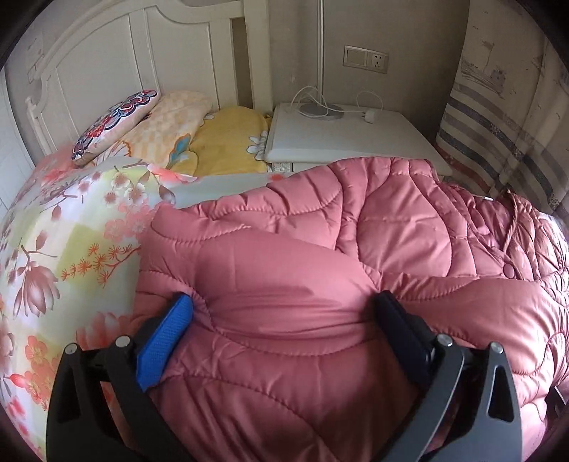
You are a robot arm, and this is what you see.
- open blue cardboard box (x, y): Can't see any open blue cardboard box
- the white nightstand at (338, 135) distance from viewpoint: 552 millimetres
- camera range to point (336, 305): 95 millimetres
